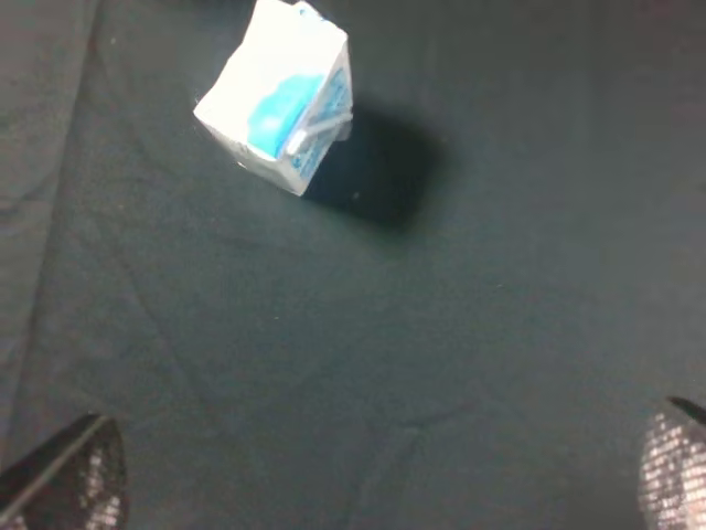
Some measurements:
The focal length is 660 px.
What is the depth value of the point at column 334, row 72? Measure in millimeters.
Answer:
299 mm
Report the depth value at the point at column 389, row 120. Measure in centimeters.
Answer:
39.3 cm
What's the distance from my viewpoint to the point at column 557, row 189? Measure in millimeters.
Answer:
387 mm
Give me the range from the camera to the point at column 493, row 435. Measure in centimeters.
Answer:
37.3 cm
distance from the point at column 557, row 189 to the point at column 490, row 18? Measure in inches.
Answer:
4.3 in
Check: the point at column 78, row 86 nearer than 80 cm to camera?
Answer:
Yes
